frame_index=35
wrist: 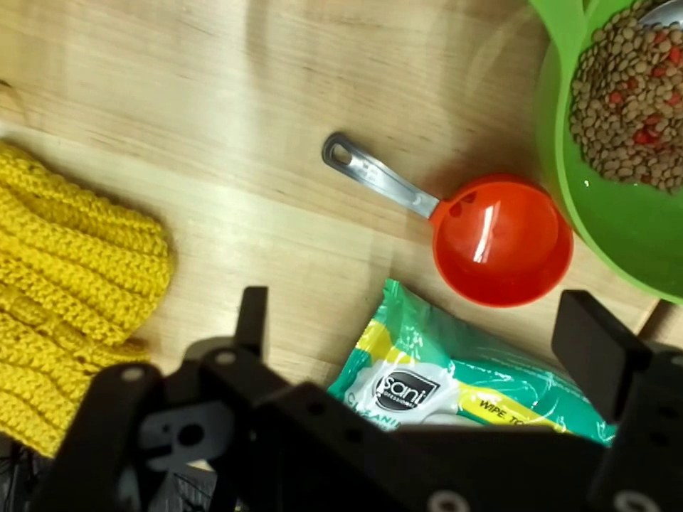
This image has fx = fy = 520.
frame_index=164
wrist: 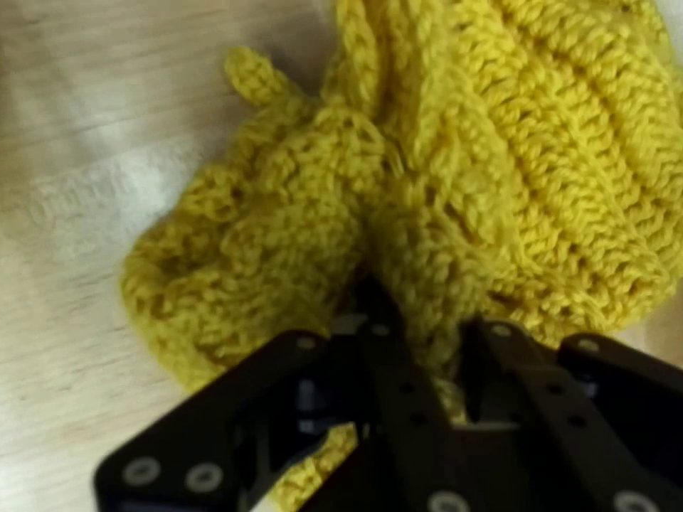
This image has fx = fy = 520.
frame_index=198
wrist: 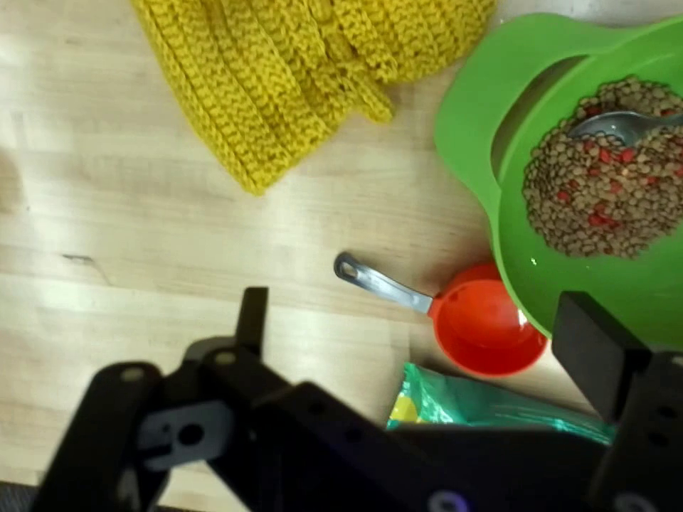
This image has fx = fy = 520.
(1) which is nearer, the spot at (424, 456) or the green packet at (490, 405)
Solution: The spot at (424, 456).
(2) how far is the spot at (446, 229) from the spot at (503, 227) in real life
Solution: Roughly 6.0 cm.
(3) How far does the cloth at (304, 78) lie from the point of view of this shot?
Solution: Roughly 31.1 cm.
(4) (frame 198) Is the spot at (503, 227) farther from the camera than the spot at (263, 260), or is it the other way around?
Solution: The spot at (263, 260).
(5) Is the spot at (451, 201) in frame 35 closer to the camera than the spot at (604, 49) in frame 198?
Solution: No.
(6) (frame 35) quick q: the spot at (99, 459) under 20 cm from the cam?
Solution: Yes.
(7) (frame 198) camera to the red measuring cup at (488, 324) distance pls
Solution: Roughly 37.9 cm.
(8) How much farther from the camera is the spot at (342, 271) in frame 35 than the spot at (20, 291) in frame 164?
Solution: 18.3 cm.
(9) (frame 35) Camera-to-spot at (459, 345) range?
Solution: Roughly 32.1 cm.
